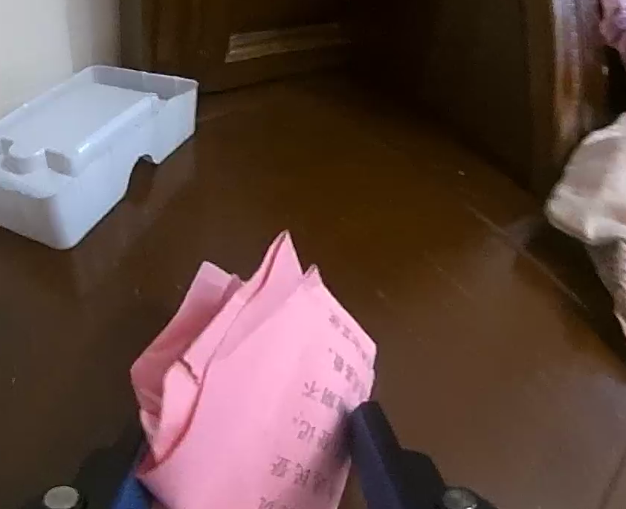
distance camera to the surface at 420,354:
6.4 inches
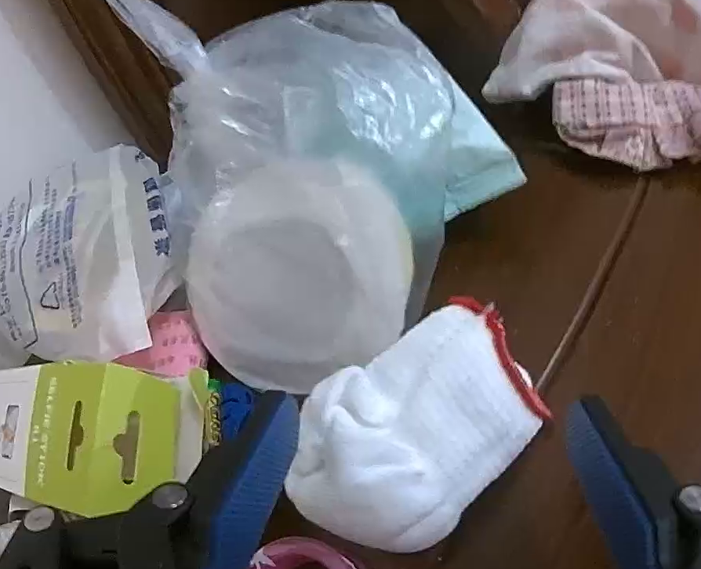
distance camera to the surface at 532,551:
4.8 inches
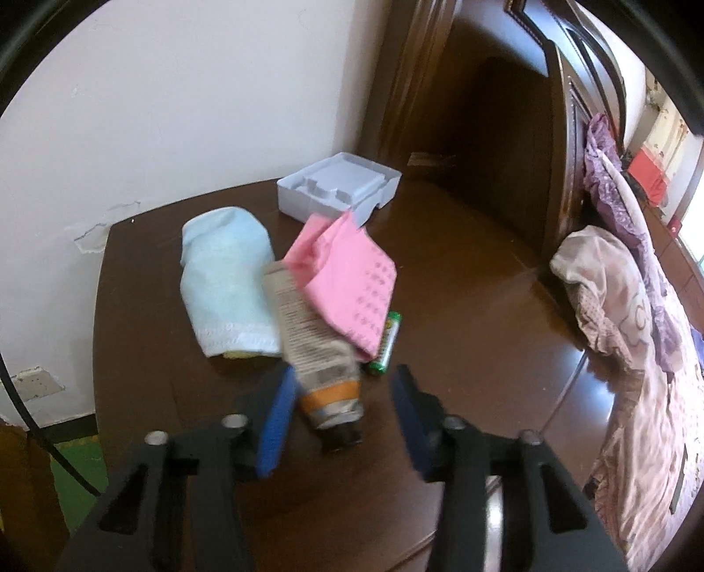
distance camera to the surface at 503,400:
5.9 inches
